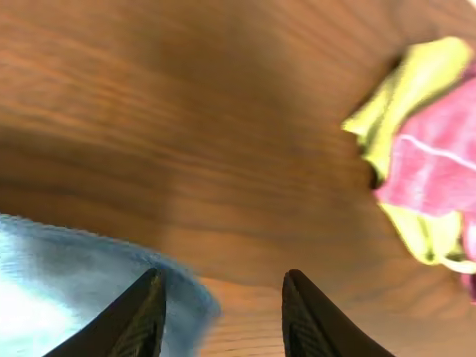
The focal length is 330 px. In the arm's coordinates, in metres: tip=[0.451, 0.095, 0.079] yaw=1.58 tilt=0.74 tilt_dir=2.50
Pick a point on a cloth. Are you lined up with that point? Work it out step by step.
Cloth: at (12, 278)
Going straight down, the gripper lands at: (144, 262)
Offset right in the image ≈ -0.058 m
Offset up in the image ≈ -0.004 m
Image right, in the arm's axes = (cos(yaw), sin(yaw)) = (cos(1.58), sin(1.58)) = (-0.009, 1.000)
Image up, in the arm's axes = (-sin(yaw), cos(yaw)) = (-1.000, -0.009)
Move = offset right * image right + offset up * image up = -0.058 * (-0.009, 1.000) + (-0.004) * (-1.000, -0.009) = (0.005, -0.058) m
New position = tip + move = (0.451, 0.095) + (0.005, -0.058) = (0.456, 0.037) m
Length of the move = sqrt(0.005^2 + (-0.058)^2) = 0.058 m
Lined up (within 0.02 m)? 0.058 >= 0.02, so no
